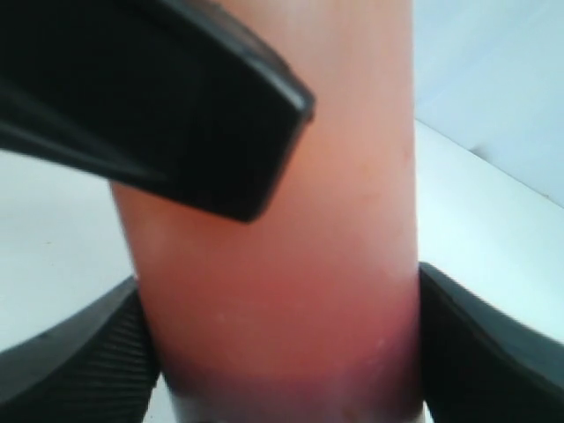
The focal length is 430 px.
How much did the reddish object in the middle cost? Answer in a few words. Can't tell from the photo.
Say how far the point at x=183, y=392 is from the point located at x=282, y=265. 4.1 cm
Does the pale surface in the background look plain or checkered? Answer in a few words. It looks plain.
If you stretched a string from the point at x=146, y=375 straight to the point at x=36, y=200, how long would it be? 56.9 cm
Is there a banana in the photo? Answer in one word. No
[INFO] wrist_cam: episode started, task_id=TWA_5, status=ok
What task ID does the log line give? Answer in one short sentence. The task ID is TWA_5.
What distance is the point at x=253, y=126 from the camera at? 6.2 cm
